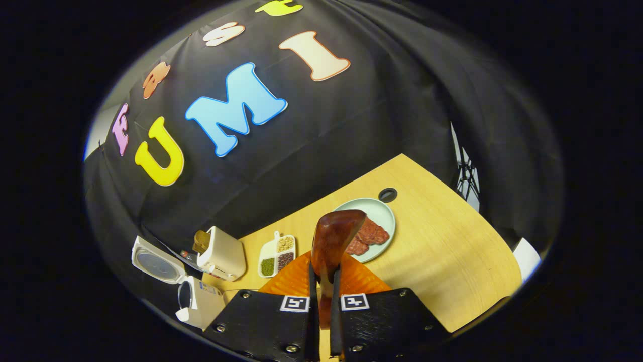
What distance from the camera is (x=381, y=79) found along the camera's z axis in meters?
0.431

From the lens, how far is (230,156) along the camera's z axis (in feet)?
1.758

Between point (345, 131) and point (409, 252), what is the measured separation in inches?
18.56

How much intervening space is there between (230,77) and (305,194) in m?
0.627

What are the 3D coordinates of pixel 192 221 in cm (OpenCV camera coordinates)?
(-68.3, 21.8, 60.6)

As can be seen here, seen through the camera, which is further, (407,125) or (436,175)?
(436,175)

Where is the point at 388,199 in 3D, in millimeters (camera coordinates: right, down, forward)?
(164, 43, 387)

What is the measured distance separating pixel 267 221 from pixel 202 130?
53.4 cm

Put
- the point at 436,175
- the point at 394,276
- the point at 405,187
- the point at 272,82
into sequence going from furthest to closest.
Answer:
the point at 436,175, the point at 272,82, the point at 405,187, the point at 394,276

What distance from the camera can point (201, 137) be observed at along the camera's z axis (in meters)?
0.472

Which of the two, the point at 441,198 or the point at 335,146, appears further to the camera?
the point at 335,146

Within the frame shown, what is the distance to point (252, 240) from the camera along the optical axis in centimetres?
57.0

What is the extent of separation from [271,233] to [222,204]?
0.283 metres

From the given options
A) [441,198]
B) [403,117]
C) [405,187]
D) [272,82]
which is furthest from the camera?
[403,117]

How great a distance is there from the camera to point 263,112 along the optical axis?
48.6 centimetres

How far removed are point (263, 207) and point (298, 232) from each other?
261 millimetres

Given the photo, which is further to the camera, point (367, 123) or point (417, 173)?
point (367, 123)

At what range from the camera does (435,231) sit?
0.257m

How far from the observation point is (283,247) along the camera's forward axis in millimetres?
443

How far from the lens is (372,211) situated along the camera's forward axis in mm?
373

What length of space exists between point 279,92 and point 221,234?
2.024ft

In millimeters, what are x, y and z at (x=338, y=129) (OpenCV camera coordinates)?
(52, -220, 540)

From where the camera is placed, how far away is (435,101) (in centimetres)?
40.1
